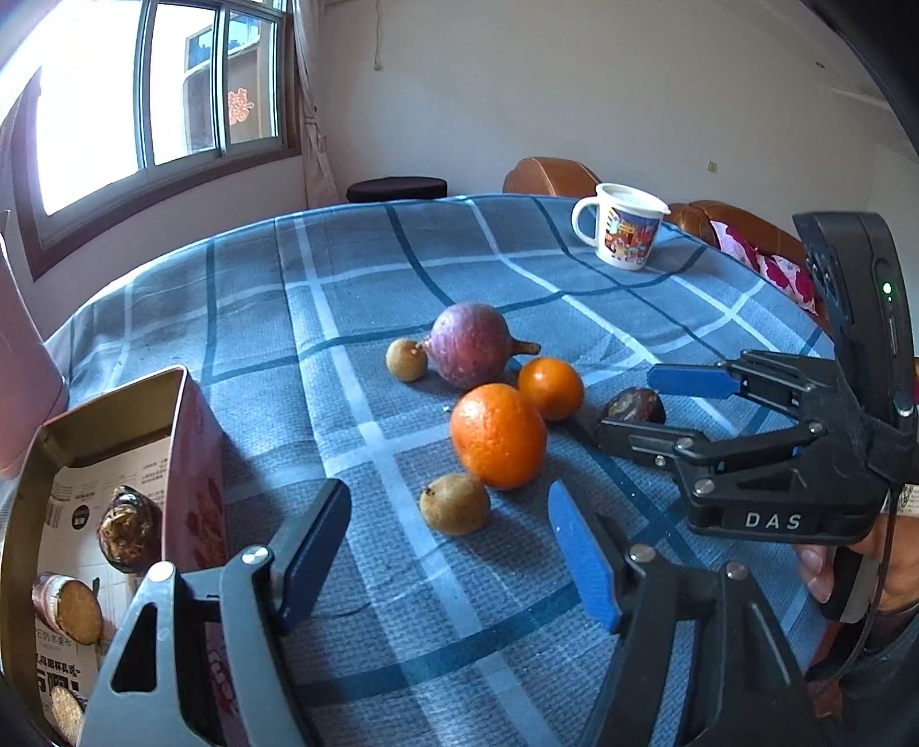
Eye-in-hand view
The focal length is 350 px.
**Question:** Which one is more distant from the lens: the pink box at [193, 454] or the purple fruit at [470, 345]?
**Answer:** purple fruit

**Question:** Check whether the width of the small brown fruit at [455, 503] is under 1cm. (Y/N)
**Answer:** N

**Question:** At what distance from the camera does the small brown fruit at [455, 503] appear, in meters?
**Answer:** 0.131

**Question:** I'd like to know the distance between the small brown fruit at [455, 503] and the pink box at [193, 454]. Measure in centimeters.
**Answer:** 12.0

